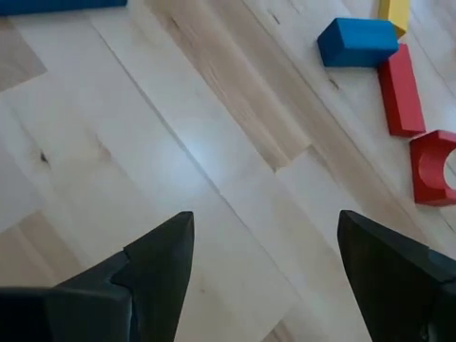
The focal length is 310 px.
Operator: What distance along the pointing axis separates the jaws from the blue block seen at (357, 42) (centimetres)? Tell me briefly.
Robot: Looks like 18.0 centimetres.
Operator: What's the horizontal offset of the blue block seen at (357, 42) from the tool tip in this view (centimetres)? Tell me briefly.
Robot: Something like 8.9 centimetres right.
Operator: Compute the x-y correction (tool frame, no approach) needed to point the gripper at the red block seen at (395, 71). (in centimetres) Tell me briefly.
Robot: You'd go 13.5 centimetres right and 4.5 centimetres up.
Operator: Approach-axis distance from fingertips to the red block seen at (395, 71), please. (in centimetres) Tell me briefly.
Robot: Approximately 20.0 centimetres.
Operator: Does pointing the jaws straight at the blue block seen at (357, 42) require an upward or a downward shift in the gripper camera image? Tell me briefly.
Robot: Up, as the camera sees it.
